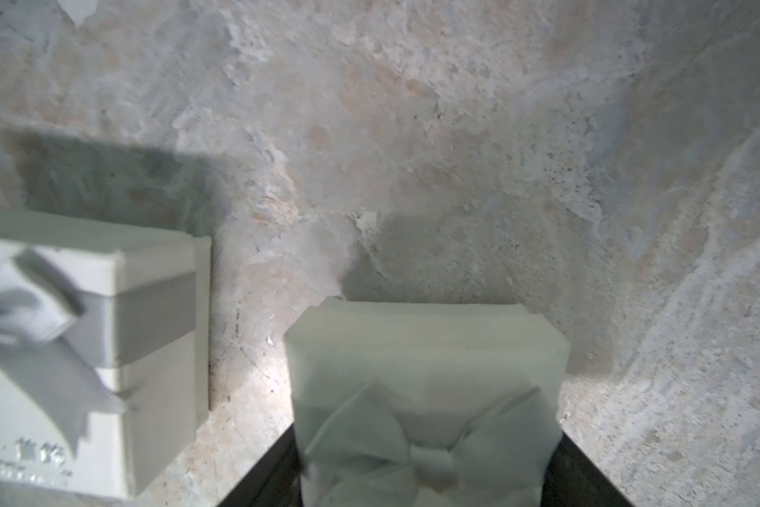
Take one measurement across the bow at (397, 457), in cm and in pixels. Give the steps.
Actual span ≈ 5.9 cm
Opposite edges: (307, 457), (549, 457)
Span in pixels = 549 - 307 = 242 px
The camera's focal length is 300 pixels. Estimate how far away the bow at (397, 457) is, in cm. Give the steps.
Depth = focal length · actual span / span in pixels = 300 · 5.9 / 242 = 7.3 cm
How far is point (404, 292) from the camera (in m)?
0.118
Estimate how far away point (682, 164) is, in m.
0.108
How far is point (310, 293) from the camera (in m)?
0.119
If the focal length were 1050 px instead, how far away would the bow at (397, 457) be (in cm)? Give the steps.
Depth = focal length · actual span / span in pixels = 1050 · 5.9 / 242 = 25.6 cm
